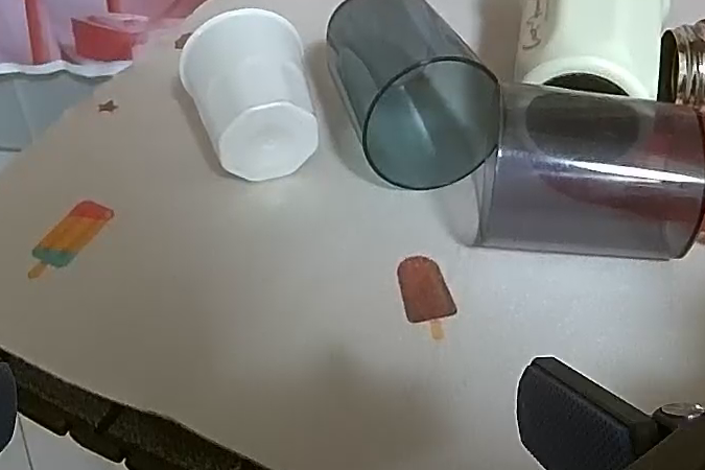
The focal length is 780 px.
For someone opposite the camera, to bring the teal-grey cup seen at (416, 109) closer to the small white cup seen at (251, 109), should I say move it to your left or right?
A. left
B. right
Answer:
B.
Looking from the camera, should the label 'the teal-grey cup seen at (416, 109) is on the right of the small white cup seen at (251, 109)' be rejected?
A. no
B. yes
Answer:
A.
